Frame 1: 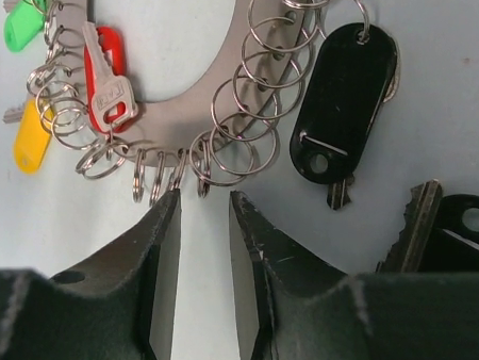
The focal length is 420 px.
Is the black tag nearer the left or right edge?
Right
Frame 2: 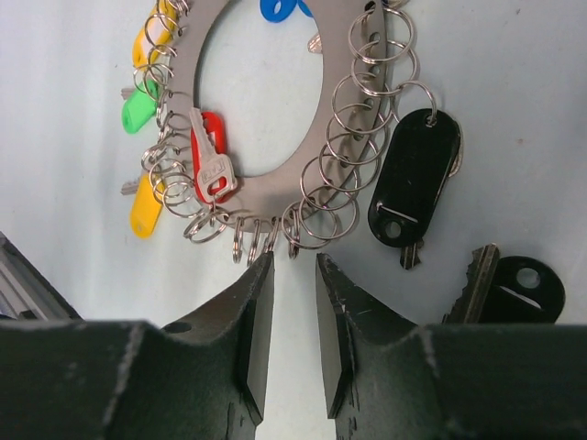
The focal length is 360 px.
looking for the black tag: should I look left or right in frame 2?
Right
